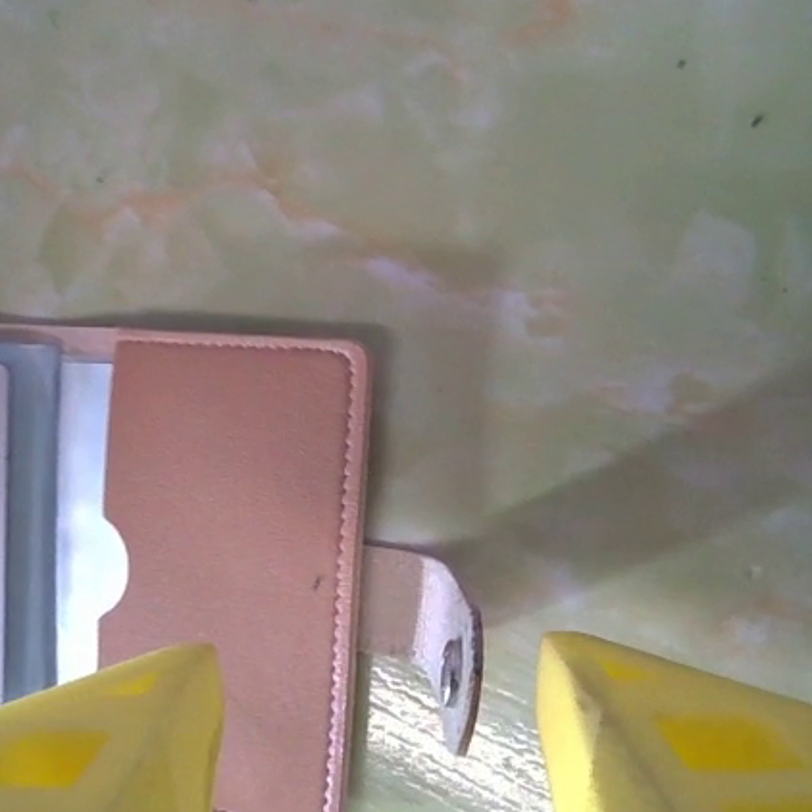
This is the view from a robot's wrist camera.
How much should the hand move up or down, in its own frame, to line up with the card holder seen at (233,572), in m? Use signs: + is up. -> -0.034
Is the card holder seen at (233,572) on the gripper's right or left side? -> left
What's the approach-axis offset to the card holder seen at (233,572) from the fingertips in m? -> 0.061
